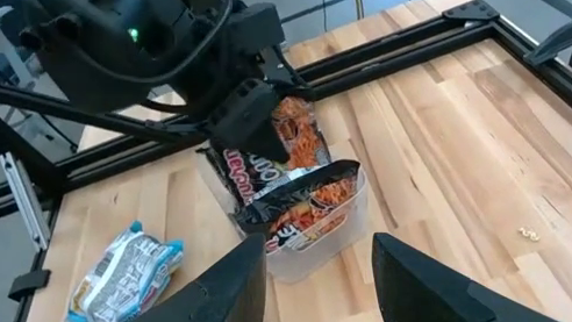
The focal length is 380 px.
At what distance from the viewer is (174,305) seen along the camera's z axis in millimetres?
63

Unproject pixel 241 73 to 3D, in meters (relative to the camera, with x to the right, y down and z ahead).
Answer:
(-0.035, -0.071, 0.307)

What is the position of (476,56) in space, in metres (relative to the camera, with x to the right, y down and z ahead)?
(0.270, -0.149, 0.541)

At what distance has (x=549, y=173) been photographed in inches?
15.24

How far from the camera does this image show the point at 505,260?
344 millimetres

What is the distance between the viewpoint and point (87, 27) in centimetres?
21.9

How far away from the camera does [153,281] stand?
16.32 inches

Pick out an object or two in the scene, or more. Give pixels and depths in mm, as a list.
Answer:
- dark red-brown packets (293, 128): 361 mm
- tub (314, 244): 362 mm

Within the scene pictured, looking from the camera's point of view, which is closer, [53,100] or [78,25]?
[78,25]

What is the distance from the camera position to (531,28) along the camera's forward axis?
1801 millimetres

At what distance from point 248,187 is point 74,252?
0.332 metres

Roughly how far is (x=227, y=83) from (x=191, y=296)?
0.250m

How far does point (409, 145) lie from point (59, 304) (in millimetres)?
484

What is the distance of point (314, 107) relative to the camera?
1.874ft

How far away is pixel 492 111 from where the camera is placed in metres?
0.466

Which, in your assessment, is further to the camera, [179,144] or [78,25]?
[179,144]

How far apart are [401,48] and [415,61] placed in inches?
1.62

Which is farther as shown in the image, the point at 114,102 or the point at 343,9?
the point at 343,9
